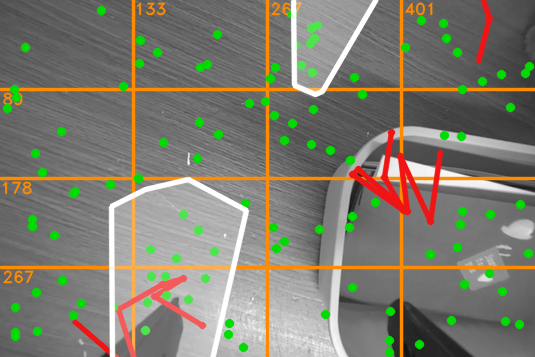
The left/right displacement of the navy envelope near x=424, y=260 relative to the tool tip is 11 centimeters to the right.
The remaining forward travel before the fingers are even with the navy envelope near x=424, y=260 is 6 centimeters.
